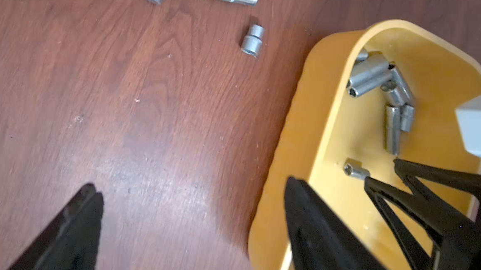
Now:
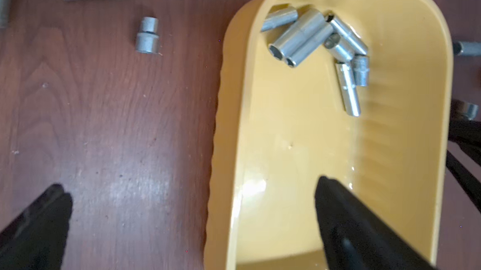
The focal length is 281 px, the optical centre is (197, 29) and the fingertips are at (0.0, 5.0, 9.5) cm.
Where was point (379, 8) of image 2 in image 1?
[437, 69]
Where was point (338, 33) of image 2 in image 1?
[394, 81]
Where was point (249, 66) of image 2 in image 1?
[341, 87]
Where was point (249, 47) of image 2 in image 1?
[345, 71]
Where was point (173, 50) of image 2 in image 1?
[265, 56]
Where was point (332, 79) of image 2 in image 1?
[380, 118]
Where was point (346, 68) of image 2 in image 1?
[395, 111]
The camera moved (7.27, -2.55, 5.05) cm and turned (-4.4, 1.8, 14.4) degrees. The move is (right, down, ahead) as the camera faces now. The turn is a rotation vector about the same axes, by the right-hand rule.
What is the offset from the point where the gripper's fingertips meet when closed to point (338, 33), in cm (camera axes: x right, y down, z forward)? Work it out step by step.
In image 1: (394, 81)
Lens distortion: small
With the camera's turn undone = (394, 81) rotated by (4.4, -1.8, -14.4) degrees = (384, 10)
Parallax in x = 384 - 338 = 46 px
Pixels from centre = 384 - 197 = 187 px
Depth = (focal length * move right - pixels from centre * move ahead) / parallax = (281 * 7.27 - 187 * 5.05) / 46 = (2042.87 - 944.35) / 46 = 1098.52 / 46 = 23.9 cm
Right of the camera = (x - centre x) * depth / focal length = (338 - 197) * 23.9 / 281 = 12.0 cm
Down from the camera = (y - centre y) * depth / focal length = (33 - 29) * 23.9 / 281 = 0.3 cm
From the fingertips = (right, down, depth) - fingertips = (12.0, 0.3, 23.9) - (0.0, 5.0, 9.5) = (12.0, -4.7, 14.4) cm
If I closed now, would that point be between the fingertips? no
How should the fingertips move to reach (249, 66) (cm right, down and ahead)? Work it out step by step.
In image 1: (341, 87)
Lens distortion: small
With the camera's turn undone = (341, 87) rotated by (4.4, -1.8, -14.4) degrees = (336, 29)
Parallax in x = 336 - 249 = 87 px
Pixels from centre = 336 - 197 = 139 px
Depth = (focal length * move right - pixels from centre * move ahead) / parallax = (281 * 7.27 - 139 * 5.05) / 87 = (2042.87 - 701.95) / 87 = 1340.92 / 87 = 15.4 cm
Right of the camera = (x - centre x) * depth / focal length = (249 - 197) * 15.4 / 281 = 2.8 cm
Down from the camera = (y - centre y) * depth / focal length = (66 - 29) * 15.4 / 281 = 2.0 cm
From the fingertips = (right, down, depth) - fingertips = (2.8, 2.0, 15.4) - (0.0, 5.0, 9.5) = (2.8, -3.0, 5.9) cm
If I closed now, would that point be between the fingertips? no
